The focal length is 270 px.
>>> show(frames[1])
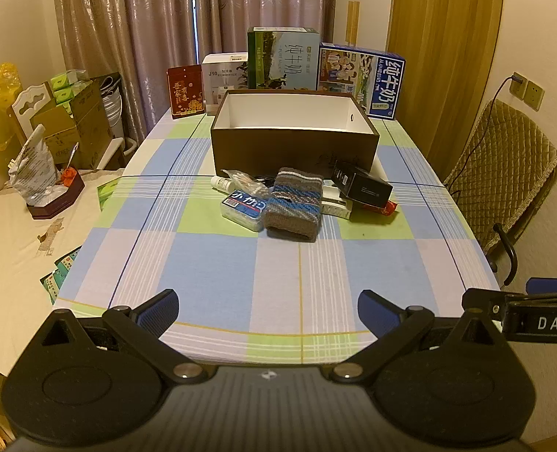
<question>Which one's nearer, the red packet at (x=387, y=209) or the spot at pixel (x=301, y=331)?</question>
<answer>the spot at pixel (x=301, y=331)</answer>
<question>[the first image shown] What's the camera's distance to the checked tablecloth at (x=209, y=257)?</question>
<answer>I'd say 43.0 centimeters.</answer>
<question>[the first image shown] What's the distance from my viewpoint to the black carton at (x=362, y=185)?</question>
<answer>It's 44.4 centimeters away.</answer>
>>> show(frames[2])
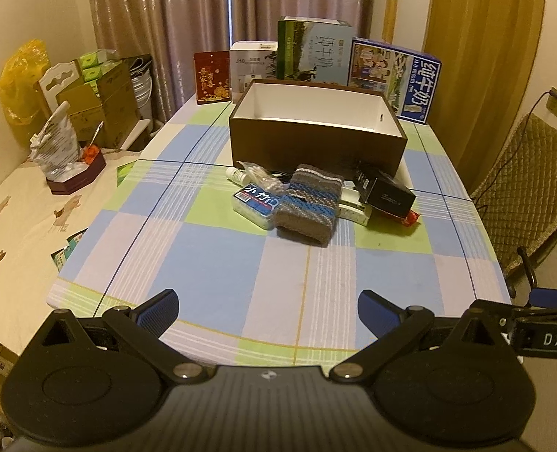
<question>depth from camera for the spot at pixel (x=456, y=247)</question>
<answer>Around 43.4 centimeters.</answer>
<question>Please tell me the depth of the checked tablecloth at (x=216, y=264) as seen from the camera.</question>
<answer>The camera is 39.8 centimeters from the checked tablecloth at (x=216, y=264).</answer>
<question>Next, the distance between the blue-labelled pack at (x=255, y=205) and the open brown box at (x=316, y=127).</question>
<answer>About 17.8 centimeters, straight-line.</answer>
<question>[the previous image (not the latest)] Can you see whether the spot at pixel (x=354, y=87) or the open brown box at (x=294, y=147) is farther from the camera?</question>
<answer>The spot at pixel (x=354, y=87), it's more distant.</answer>
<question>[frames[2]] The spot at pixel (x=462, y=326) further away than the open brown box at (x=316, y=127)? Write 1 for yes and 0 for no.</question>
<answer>0</answer>
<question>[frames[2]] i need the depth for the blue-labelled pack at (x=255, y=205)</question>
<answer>Approximately 44.7 centimeters.</answer>
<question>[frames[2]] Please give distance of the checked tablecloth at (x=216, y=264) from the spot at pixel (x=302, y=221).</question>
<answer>14.4 centimeters</answer>
